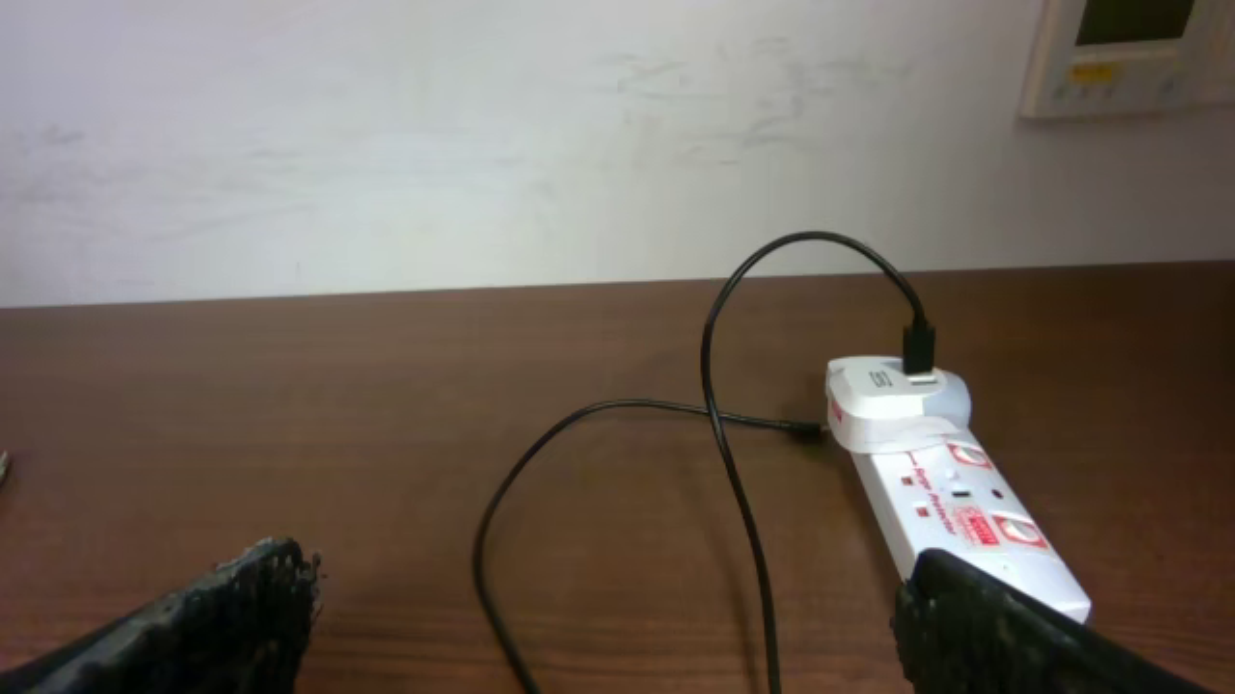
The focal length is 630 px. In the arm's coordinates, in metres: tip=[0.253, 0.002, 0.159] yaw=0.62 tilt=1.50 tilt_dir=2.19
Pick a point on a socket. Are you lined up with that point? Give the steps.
Socket: at (956, 502)
Where the gripper would land if lowered straight down: below the picture
Error right in the picture: about 0.156 m
Error up in the picture: about 0.163 m
Picture right, in the arm's axes = (cos(yaw), sin(yaw)) = (cos(0.62), sin(0.62)) = (0.814, 0.581)
Picture up, in the arm's axes = (-sin(yaw), cos(yaw)) = (-0.581, 0.814)
Move = error right * picture right + error up * picture up = 0.156 * (0.814, 0.581) + 0.163 * (-0.581, 0.814) = (0.032, 0.223) m
Goal = tip + move = (0.253, 0.002) + (0.032, 0.223) = (0.285, 0.225) m
Distance to move = sqrt(0.032^2 + 0.223^2) = 0.225 m
Lined up (within 0.02 m)? 0.225 >= 0.02, so no
